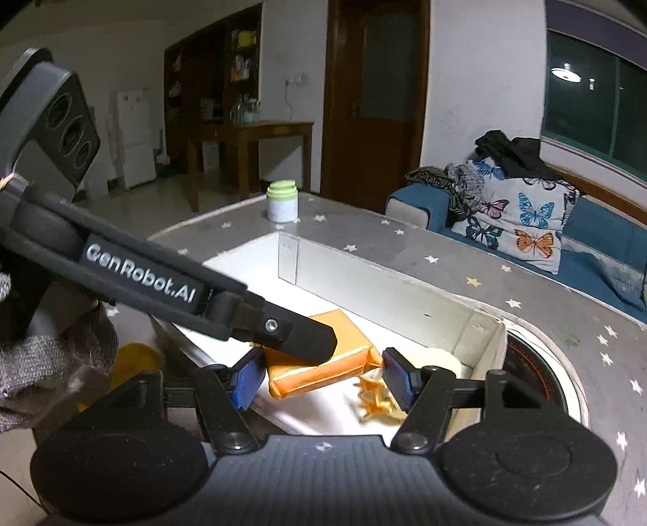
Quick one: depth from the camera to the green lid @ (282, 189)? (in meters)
0.56 m
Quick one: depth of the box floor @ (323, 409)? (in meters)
0.24 m
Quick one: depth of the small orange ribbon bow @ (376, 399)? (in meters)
0.21 m
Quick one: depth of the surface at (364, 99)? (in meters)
2.10 m
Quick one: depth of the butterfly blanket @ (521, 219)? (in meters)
1.24 m
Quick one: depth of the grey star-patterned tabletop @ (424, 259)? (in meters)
0.48 m
